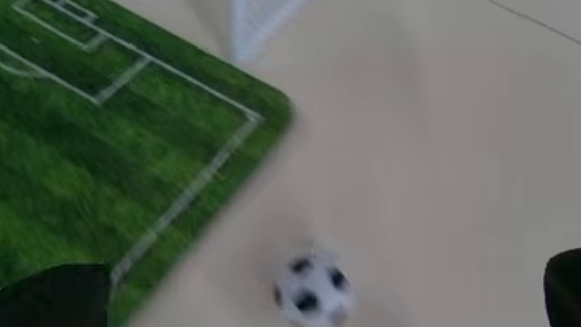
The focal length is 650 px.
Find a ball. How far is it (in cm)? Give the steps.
Position in the image: (311, 290)
Opposite edges: (281, 313), (346, 277)
Size in the image = sqrt((346 - 281)^2 + (313 - 277)^2) = 74 px
Physical size ≈ 2.1 cm
Depth = focal length * physical size / size in the image = 650 * 2.1 / 74 = 18.4 cm
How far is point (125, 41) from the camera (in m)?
0.251
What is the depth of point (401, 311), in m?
0.196
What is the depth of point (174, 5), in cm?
26.9
